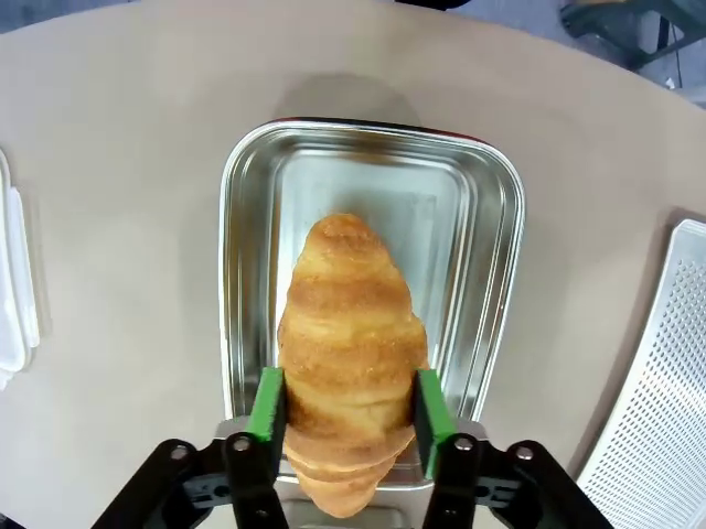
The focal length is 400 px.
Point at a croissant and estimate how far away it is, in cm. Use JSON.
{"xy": [350, 347], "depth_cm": 12.1}
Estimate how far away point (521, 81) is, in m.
0.19
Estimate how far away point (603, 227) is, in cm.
21.1
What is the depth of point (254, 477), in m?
0.08
